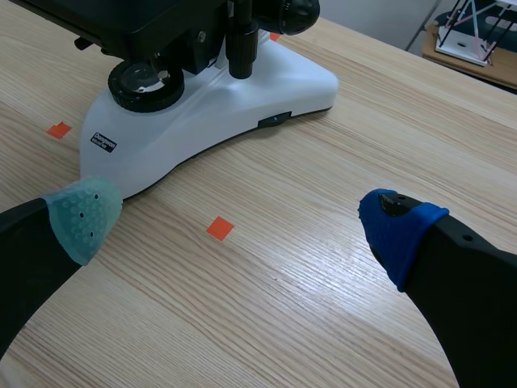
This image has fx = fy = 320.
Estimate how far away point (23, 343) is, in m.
0.24
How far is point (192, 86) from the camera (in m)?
0.29
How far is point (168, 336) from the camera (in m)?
0.25
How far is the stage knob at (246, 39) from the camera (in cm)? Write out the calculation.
Physical size: about 2.7 cm
Endpoints: (225, 39), (258, 39)
Size in the image = 258 - 225 = 33 px
Distance = focal length * physical size / size in the image = 320 * 2.7 / 33 = 26.2 cm
